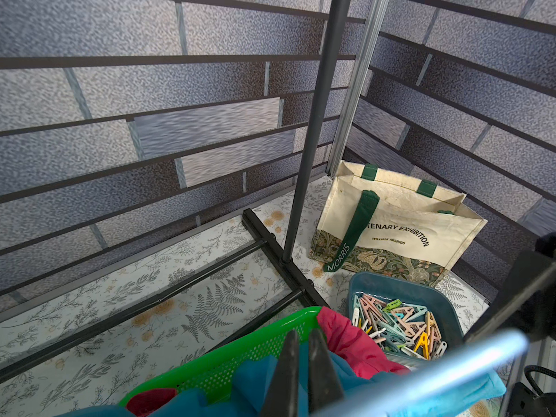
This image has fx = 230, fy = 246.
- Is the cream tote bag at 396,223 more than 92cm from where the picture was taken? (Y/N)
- N
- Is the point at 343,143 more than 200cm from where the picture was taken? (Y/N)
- N
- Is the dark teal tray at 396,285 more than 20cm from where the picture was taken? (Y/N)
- Y
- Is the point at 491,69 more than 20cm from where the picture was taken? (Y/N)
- Y
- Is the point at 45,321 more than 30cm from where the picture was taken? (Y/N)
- Y
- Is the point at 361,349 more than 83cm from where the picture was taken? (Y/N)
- N
